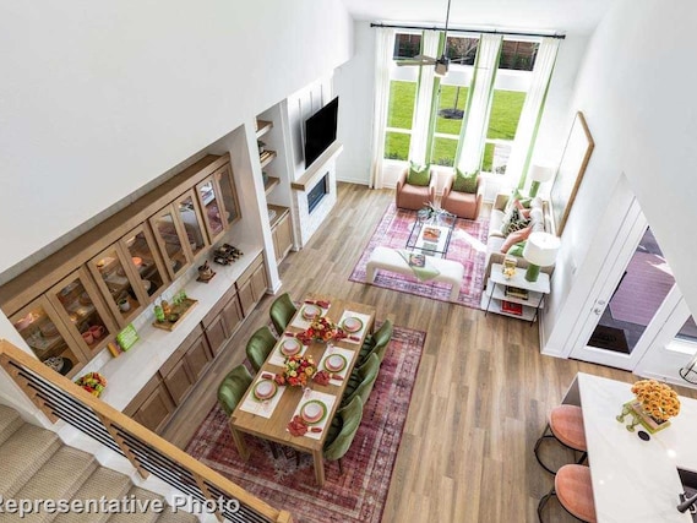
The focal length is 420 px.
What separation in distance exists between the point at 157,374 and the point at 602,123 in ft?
17.8

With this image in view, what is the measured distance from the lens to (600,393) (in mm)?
3765

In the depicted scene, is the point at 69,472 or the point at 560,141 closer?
the point at 69,472

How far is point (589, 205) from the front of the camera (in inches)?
182

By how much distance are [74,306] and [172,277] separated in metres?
0.98

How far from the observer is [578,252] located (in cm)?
470

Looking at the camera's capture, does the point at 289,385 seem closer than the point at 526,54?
Yes

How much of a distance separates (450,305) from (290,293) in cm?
232

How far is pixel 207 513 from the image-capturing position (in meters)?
2.81

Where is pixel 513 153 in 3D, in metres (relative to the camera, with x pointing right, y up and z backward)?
(3.08, 2.00, -7.67)

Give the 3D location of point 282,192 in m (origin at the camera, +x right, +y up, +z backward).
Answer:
(-0.97, 1.01, -6.22)

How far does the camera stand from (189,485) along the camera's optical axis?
2679 millimetres

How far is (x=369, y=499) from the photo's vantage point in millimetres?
3808

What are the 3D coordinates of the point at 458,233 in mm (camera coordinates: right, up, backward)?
(2002, 509, -7494)

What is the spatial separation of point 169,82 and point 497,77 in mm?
5817

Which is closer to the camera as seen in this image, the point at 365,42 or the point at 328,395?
the point at 328,395

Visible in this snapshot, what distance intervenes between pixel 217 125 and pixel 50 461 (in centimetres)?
295

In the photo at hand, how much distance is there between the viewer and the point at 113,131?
2.96 m

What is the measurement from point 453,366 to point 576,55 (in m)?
5.35

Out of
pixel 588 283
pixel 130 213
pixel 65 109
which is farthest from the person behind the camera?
pixel 588 283

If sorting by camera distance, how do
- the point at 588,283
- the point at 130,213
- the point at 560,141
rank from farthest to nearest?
the point at 560,141, the point at 588,283, the point at 130,213

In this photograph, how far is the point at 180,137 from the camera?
3587 mm

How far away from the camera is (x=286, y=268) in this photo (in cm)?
660
